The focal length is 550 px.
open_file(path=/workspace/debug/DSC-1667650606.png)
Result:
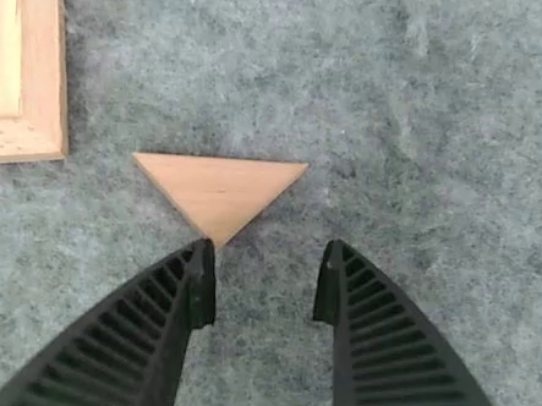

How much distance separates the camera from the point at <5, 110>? Roughly 14.3 centimetres from the viewpoint.
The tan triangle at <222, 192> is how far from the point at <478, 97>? approx 9.0 centimetres
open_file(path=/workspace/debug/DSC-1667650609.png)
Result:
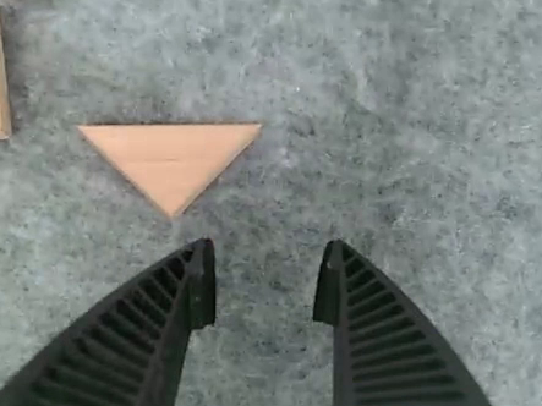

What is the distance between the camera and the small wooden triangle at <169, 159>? 14.4 centimetres from the camera.
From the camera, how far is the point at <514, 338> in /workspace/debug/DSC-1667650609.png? About 16.7 centimetres.
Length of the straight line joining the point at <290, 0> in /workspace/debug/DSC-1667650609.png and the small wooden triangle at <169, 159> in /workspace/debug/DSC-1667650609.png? Around 6.2 centimetres, point to point.
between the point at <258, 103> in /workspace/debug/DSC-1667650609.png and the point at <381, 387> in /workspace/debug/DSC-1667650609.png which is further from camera The point at <258, 103> in /workspace/debug/DSC-1667650609.png is further.
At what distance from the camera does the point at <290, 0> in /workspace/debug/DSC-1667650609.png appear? Around 16.3 centimetres.
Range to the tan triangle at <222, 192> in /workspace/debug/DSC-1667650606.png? That's 15.0 centimetres.
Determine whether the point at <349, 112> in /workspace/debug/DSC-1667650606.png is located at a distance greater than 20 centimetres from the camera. No
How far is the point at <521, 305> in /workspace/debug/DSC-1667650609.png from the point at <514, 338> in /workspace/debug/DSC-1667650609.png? 1.0 centimetres
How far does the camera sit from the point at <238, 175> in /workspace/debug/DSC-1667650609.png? The point at <238, 175> in /workspace/debug/DSC-1667650609.png sits about 15.5 centimetres away.
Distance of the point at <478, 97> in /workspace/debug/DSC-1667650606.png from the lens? Estimated at 17.9 centimetres.
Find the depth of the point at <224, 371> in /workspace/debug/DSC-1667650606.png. 15.1 centimetres from the camera.
